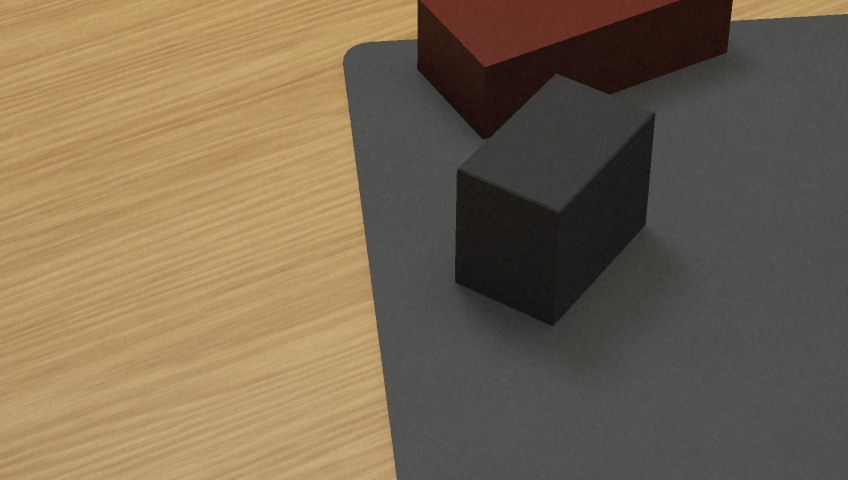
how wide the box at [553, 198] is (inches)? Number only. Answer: 4.0
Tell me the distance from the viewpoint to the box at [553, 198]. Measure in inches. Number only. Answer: 36.8
